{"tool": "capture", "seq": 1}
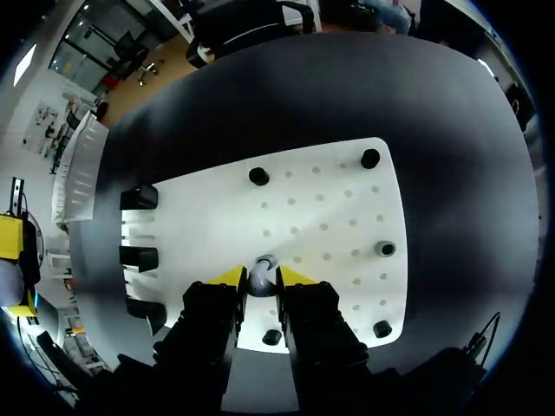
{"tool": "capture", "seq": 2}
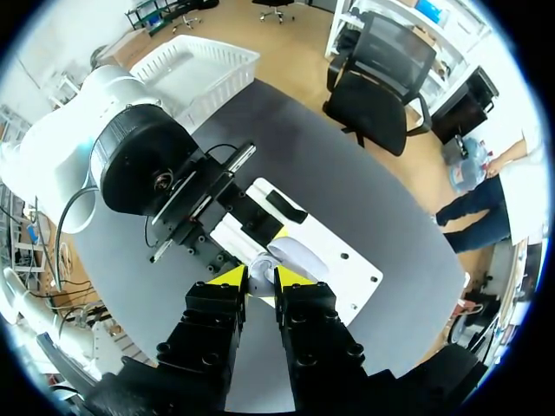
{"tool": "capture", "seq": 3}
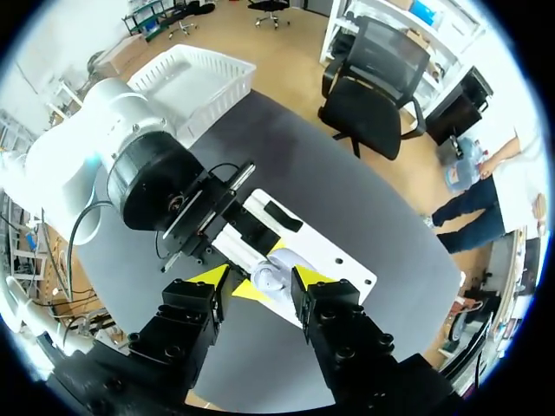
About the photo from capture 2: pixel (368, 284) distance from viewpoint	27.2 cm.
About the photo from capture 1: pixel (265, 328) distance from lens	11.6 cm.
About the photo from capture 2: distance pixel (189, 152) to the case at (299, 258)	9.9 cm.
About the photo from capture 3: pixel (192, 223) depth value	14.6 cm.
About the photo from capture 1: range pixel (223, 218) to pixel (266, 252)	4.3 cm.
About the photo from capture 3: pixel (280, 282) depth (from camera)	13.3 cm.
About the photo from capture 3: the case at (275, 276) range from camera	13.4 cm.
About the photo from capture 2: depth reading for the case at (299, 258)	10.3 cm.
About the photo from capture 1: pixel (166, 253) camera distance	15.4 cm.
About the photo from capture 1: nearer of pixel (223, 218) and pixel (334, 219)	Pixel (334, 219).
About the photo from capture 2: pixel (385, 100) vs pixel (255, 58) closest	Pixel (255, 58).
